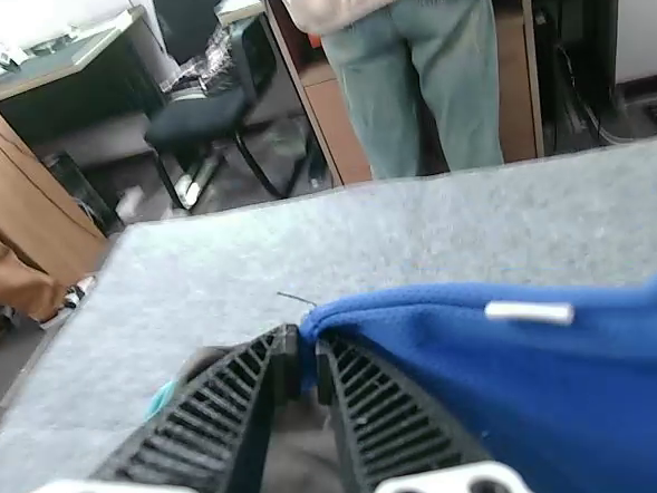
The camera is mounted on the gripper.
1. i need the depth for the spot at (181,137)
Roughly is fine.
Its depth is about 1.8 m.
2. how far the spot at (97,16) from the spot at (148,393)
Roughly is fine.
I get 2.1 m.
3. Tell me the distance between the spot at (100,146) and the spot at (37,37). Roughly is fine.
Roughly 0.5 m in a straight line.
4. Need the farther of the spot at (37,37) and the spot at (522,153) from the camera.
The spot at (37,37) is further away.
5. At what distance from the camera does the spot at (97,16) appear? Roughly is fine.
Roughly 2.1 m from the viewpoint.
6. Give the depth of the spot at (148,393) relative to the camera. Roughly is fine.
It's about 0.5 m away.
